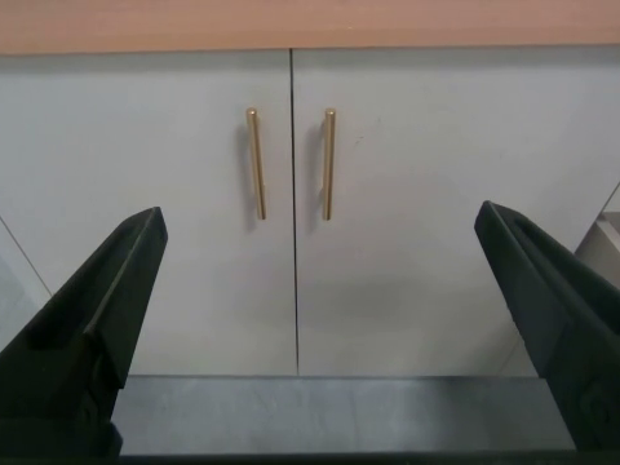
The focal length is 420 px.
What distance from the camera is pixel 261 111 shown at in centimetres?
41.8

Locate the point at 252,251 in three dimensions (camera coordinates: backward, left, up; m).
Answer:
(-0.558, 0.079, -0.025)

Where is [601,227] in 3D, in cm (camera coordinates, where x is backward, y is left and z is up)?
(-56.8, -38.5, 0.6)

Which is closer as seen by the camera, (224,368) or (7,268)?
(7,268)

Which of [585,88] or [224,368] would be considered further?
[224,368]

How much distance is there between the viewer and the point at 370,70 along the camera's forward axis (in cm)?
39.4

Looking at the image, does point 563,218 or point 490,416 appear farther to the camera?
point 490,416

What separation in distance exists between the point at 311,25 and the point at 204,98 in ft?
0.408

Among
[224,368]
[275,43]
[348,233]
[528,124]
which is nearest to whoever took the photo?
[275,43]

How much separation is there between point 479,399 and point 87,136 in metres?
0.888

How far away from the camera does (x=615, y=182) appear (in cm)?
50.8

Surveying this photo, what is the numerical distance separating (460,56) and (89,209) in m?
0.442

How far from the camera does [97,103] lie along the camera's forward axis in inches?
15.94

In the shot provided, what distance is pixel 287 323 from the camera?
68.1 cm

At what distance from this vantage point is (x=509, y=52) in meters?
0.389

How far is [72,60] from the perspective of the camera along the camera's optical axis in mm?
375

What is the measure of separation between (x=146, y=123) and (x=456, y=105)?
0.314 metres

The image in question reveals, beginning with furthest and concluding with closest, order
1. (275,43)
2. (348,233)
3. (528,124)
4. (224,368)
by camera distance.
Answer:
1. (224,368)
2. (348,233)
3. (528,124)
4. (275,43)

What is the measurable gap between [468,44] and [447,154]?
0.120 m

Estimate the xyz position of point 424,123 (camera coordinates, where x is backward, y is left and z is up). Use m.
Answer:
(-0.437, -0.116, 0.113)

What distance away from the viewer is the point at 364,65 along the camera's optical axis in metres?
0.390

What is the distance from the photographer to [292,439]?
0.827m
